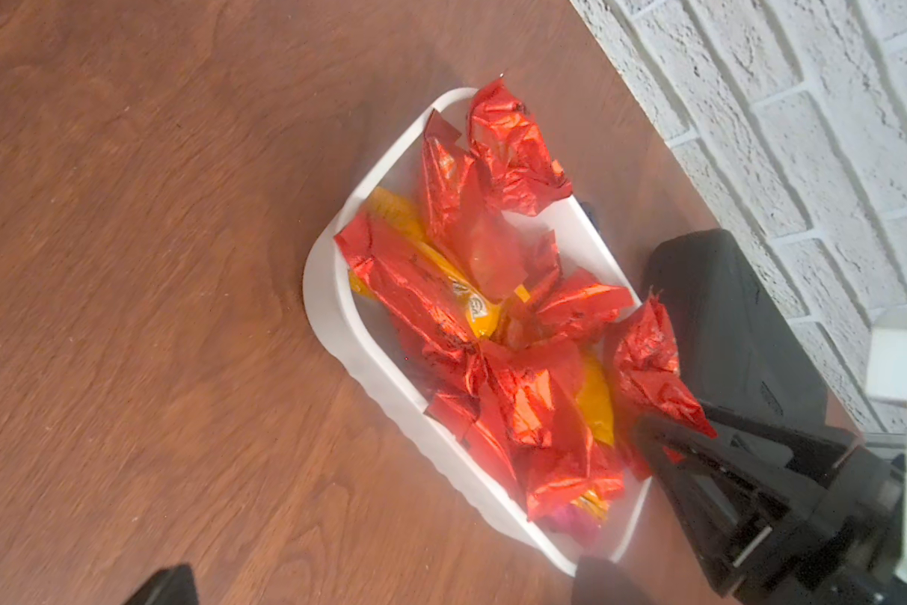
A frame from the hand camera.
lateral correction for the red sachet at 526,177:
right
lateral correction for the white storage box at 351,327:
left
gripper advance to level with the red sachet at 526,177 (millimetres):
204
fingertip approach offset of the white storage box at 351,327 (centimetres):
12.0
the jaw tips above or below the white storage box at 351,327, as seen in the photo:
below
